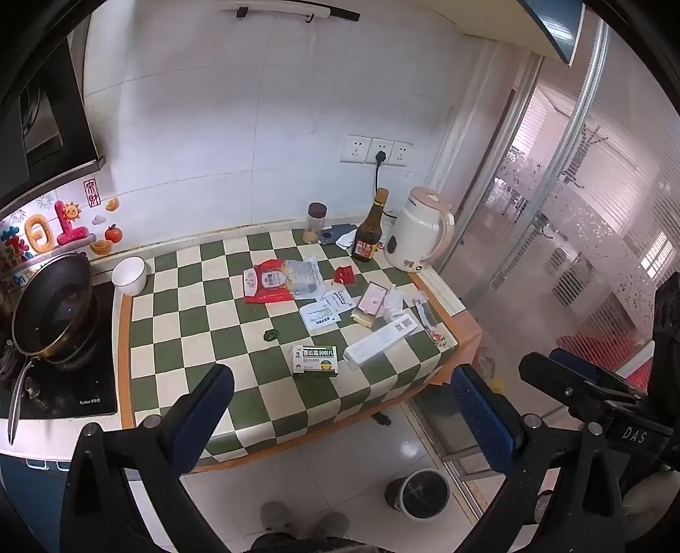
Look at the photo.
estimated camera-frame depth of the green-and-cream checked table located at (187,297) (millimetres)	511
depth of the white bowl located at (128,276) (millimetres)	477
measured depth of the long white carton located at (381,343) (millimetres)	543
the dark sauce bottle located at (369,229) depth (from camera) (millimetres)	713
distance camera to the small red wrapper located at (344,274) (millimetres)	683
